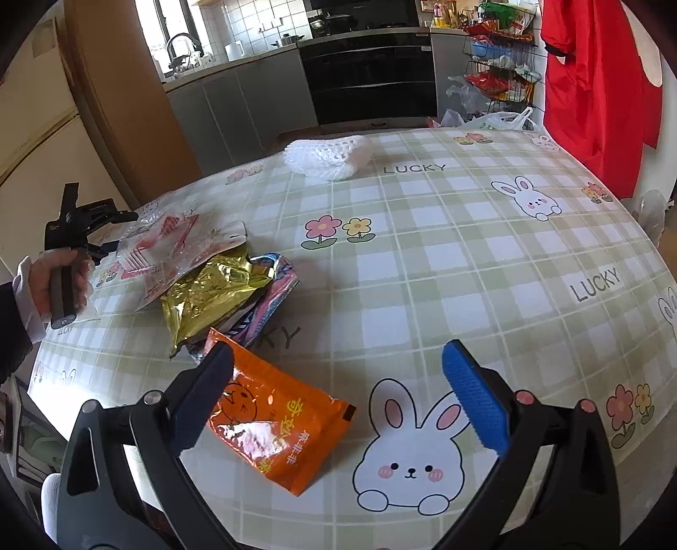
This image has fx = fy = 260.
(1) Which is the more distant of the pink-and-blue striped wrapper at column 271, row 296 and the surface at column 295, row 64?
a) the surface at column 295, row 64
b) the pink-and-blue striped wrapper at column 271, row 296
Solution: a
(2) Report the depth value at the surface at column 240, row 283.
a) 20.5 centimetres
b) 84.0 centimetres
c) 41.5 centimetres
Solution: a
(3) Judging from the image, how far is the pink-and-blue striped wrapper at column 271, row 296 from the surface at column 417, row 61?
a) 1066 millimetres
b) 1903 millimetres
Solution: b
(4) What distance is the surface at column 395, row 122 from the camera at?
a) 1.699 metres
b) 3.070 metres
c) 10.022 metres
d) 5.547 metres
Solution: a
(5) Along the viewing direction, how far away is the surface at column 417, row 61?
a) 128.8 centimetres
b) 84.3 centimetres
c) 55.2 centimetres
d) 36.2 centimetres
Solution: a
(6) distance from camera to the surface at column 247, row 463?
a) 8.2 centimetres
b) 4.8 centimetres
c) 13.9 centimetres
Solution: c
